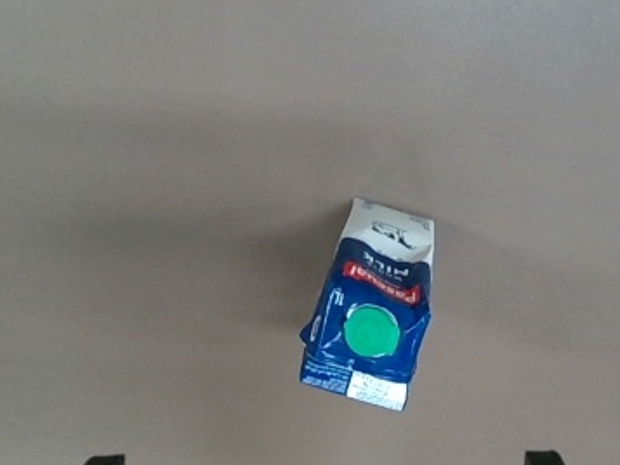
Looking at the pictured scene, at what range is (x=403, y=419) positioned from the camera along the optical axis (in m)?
0.662

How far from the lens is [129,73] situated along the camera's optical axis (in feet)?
1.971

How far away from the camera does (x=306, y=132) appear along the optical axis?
0.595m

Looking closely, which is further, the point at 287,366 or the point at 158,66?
the point at 287,366

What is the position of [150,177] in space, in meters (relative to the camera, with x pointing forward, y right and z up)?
(0.625, -0.144, 0.050)

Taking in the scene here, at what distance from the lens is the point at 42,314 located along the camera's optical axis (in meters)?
0.678

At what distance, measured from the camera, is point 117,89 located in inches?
23.86

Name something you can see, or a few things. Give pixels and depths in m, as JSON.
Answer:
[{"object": "milk", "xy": [370, 321], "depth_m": 0.418}]

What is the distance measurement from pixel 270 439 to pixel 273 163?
282mm

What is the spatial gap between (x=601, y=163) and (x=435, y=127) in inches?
5.92

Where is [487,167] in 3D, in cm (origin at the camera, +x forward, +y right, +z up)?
(58.2, 15.7, 5.8)

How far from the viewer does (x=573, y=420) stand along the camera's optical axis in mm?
640

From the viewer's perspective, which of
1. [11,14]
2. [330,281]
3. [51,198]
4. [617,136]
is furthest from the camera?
[51,198]

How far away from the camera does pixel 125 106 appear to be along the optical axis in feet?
1.999

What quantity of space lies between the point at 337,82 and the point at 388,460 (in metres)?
0.377

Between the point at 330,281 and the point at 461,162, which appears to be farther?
the point at 461,162

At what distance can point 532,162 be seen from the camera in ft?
1.889

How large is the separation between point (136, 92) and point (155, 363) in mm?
262
